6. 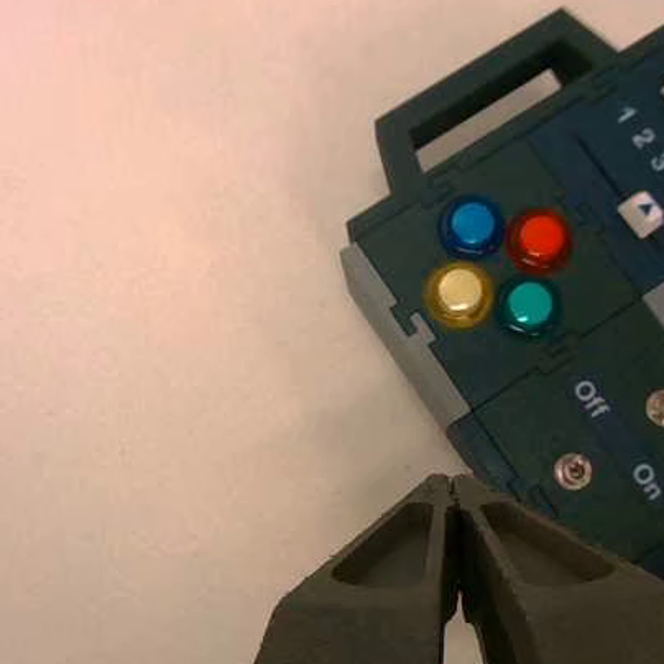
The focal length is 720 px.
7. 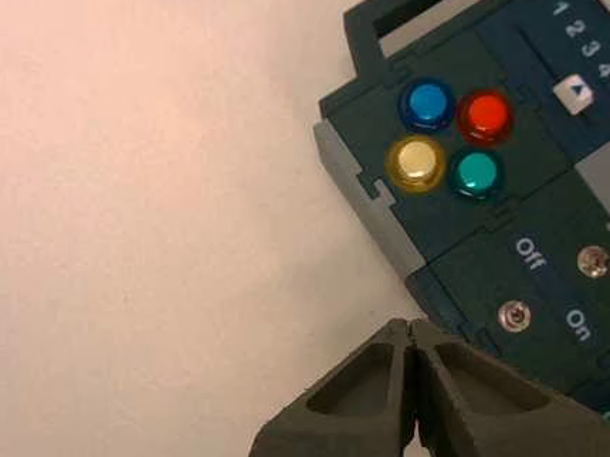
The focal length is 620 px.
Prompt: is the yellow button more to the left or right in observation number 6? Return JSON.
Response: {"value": "right"}

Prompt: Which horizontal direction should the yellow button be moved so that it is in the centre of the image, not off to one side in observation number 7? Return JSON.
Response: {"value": "left"}

